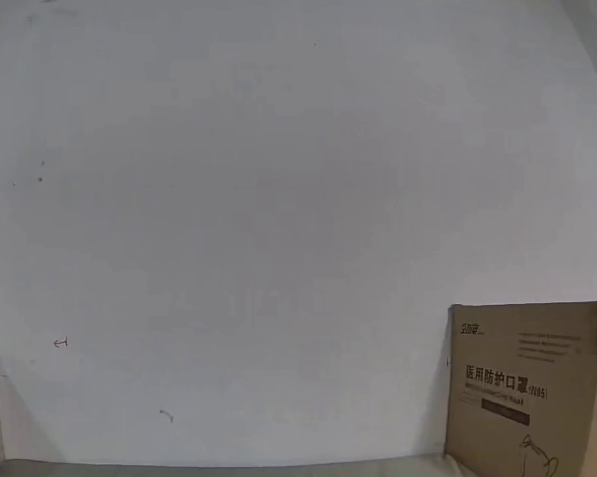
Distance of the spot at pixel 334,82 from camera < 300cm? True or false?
true
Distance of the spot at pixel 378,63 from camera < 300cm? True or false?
true
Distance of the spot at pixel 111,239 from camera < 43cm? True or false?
false
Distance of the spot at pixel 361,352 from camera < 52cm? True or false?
false
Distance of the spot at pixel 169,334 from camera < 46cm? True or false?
false
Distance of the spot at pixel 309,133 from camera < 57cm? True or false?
false
